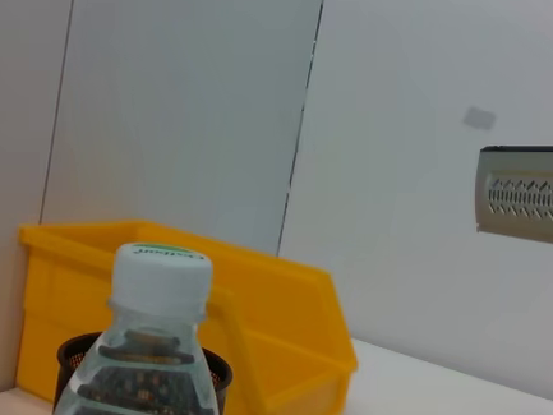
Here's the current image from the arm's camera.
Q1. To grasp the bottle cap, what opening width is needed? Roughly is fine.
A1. 3 cm

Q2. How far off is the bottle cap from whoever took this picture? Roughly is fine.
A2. 23 cm

